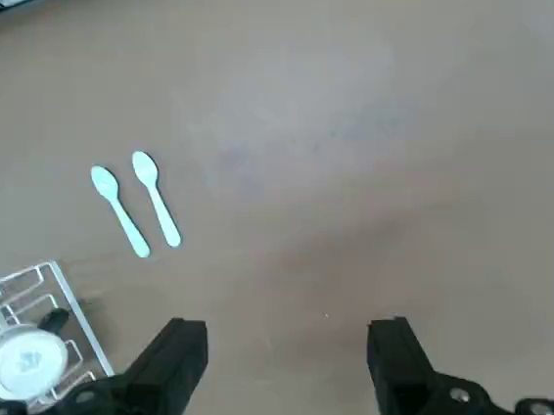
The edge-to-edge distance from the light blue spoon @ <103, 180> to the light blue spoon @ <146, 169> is 3.1 cm.
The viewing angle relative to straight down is 12°.
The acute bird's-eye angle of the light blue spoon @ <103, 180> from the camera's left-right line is 62°.
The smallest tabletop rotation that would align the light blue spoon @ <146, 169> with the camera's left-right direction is 68°.
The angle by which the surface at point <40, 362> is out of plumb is 63°.
